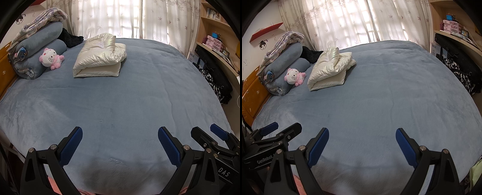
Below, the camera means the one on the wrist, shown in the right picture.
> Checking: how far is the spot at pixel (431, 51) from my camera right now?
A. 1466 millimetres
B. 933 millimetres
B
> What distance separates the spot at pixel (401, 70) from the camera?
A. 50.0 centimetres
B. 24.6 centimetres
A
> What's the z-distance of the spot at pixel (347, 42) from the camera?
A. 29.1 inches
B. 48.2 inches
B
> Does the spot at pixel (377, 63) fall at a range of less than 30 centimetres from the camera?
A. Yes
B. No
B
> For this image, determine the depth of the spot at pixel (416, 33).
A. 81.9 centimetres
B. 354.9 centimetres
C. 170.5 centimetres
A
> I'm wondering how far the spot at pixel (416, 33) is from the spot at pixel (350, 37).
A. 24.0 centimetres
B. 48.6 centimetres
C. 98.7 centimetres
C
